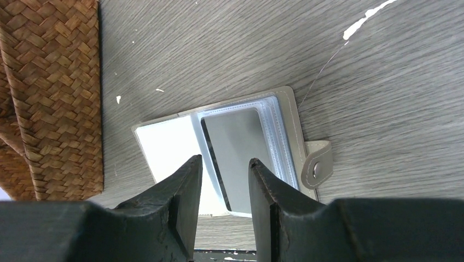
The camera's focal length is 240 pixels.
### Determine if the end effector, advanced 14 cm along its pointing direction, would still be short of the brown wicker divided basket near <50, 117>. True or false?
False.

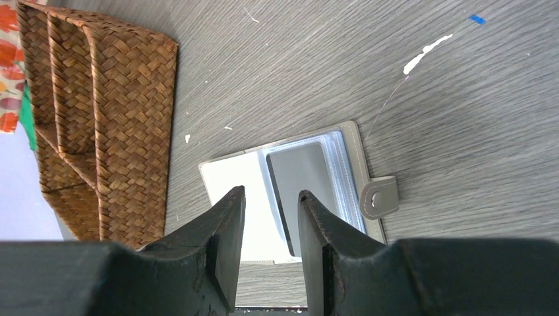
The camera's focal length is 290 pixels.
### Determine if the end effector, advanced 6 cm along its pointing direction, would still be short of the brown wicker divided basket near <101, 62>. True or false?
True.

